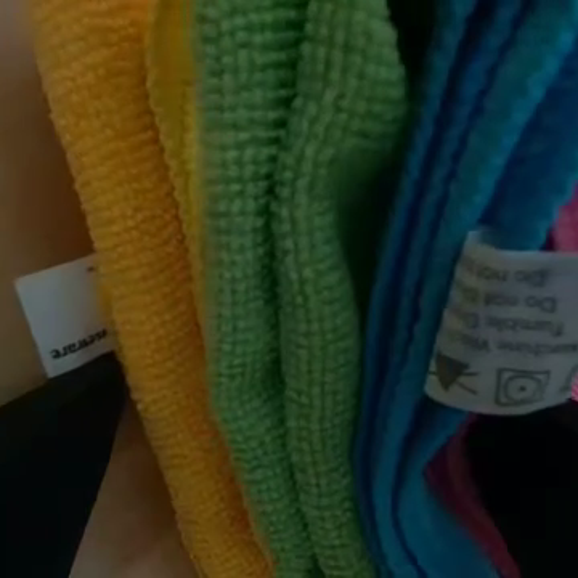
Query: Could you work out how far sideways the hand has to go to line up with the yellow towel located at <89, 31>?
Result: 3.1 centimetres to the left
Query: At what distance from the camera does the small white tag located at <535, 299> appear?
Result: 6.2 centimetres
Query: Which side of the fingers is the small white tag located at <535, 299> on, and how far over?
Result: 2.5 centimetres to the right
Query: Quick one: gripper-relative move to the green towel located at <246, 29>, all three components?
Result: 0.9 centimetres to the left / 6.3 centimetres up / 3.2 centimetres back
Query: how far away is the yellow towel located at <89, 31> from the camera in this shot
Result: 7.2 centimetres
